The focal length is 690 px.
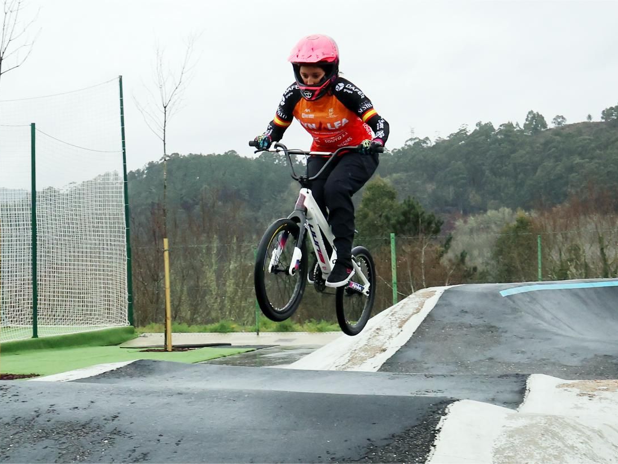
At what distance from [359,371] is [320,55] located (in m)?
3.52

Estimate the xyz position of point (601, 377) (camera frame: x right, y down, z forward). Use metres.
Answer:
(2.84, 1.41, 6.69)

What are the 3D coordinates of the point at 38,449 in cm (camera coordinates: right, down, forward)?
(-160, 128, 411)

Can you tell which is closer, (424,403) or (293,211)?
(424,403)

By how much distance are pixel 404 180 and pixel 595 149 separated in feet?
48.2

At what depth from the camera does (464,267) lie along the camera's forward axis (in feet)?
88.4

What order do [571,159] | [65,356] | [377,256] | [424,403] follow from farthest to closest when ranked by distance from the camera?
[571,159]
[377,256]
[65,356]
[424,403]

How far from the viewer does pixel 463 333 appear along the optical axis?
335 inches

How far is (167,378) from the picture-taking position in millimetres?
6671

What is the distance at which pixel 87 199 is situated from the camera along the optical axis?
12.7 metres

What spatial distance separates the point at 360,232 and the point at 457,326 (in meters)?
27.5

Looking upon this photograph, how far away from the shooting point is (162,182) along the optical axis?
105ft

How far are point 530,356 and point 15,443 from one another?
17.9 ft

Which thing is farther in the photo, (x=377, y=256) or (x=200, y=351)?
(x=377, y=256)

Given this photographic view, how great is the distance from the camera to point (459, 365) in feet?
25.1

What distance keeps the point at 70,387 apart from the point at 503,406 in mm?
3131

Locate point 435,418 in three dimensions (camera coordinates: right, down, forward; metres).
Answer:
(0.77, 1.14, 4.23)

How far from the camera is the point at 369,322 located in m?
9.71

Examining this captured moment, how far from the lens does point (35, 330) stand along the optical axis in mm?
11721

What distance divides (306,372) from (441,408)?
2.55 m

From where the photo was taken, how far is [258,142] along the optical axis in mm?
5598

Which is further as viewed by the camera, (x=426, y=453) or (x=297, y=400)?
(x=297, y=400)

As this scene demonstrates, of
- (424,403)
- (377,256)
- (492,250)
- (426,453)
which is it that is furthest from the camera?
(492,250)
